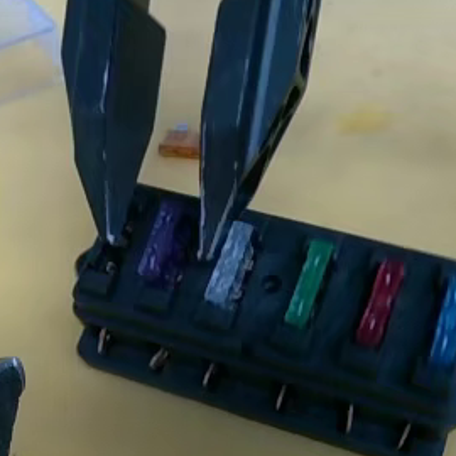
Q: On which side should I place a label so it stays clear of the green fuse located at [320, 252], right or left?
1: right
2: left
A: 2: left
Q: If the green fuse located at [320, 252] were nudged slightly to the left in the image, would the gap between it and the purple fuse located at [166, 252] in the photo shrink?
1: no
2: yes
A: 2: yes
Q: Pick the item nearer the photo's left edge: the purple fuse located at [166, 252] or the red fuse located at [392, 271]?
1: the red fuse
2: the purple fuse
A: 2: the purple fuse
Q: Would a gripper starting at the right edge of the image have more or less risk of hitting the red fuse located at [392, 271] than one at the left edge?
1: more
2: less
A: 1: more
